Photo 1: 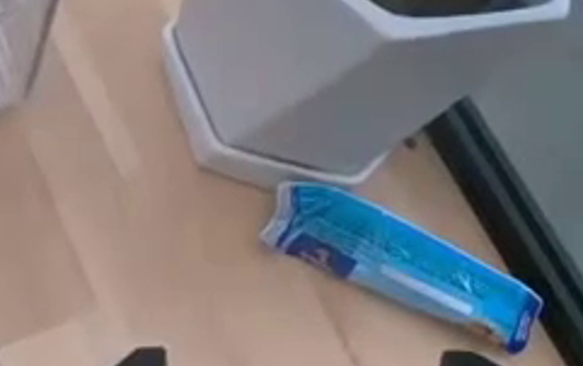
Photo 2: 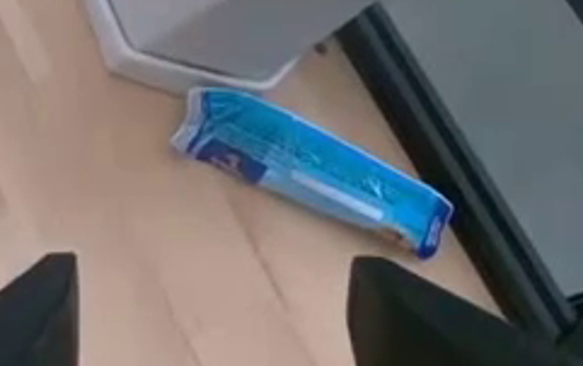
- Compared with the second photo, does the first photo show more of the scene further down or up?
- up
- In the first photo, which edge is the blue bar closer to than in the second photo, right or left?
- right
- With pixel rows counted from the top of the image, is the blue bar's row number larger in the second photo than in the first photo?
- no
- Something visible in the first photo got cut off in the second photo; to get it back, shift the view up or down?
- up
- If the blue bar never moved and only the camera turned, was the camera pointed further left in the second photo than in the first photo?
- no
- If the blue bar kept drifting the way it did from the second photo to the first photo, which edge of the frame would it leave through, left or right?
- right
